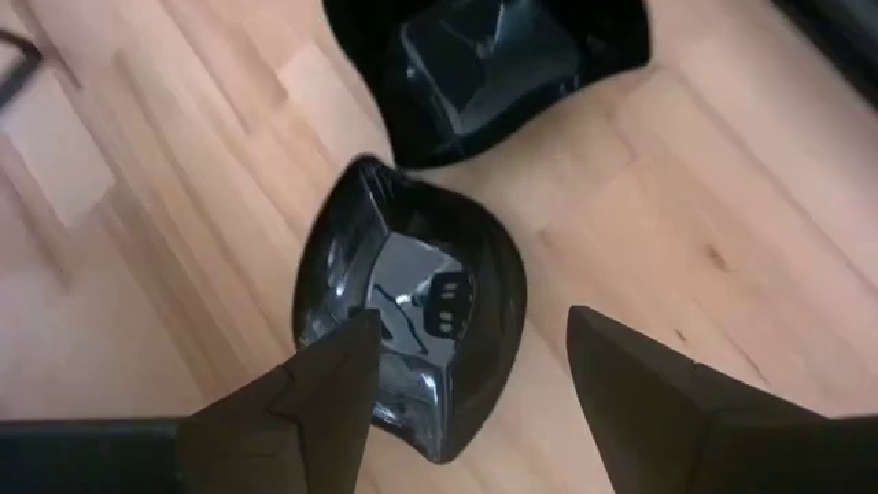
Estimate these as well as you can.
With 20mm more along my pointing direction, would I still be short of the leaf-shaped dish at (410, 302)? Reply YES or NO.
YES.
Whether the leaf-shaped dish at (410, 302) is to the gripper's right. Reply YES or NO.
NO.
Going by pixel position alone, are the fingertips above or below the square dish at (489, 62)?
In the picture, the fingertips are below the square dish at (489, 62).
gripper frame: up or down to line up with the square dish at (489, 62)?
For pointing at the square dish at (489, 62), the required vertical shift in the gripper's frame is up.
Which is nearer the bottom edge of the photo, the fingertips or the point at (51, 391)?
The point at (51, 391) is nearer the bottom of the photo than the fingertips.
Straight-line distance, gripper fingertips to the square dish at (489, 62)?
The straight-line distance between the gripper tips and the square dish at (489, 62) is 109mm.
